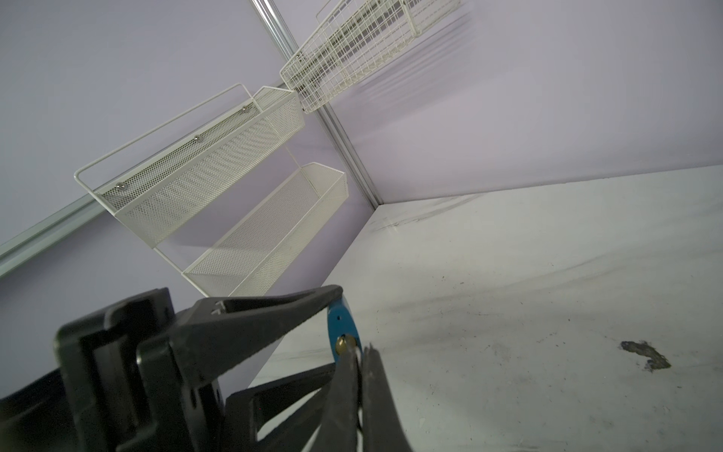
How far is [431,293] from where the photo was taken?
42.3cm

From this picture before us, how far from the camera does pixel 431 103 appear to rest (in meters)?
0.525

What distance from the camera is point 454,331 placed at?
354mm

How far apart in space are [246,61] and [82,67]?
269mm

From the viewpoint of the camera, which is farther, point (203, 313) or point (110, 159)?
point (110, 159)

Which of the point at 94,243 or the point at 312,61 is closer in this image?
the point at 94,243

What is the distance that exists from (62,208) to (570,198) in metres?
0.777

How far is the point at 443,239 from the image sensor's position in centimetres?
50.6

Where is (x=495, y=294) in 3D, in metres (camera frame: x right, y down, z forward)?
(0.196, 0.101, 0.361)

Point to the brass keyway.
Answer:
(341,344)

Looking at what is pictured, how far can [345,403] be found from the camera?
6.8 cm

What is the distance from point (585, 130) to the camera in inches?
15.96

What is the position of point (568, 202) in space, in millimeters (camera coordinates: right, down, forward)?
(339, -24, 408)

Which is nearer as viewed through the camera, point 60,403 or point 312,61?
point 60,403

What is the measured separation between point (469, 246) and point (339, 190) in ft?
0.889

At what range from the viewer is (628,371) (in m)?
0.235

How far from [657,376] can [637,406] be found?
1.27 inches

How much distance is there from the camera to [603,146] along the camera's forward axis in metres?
0.404
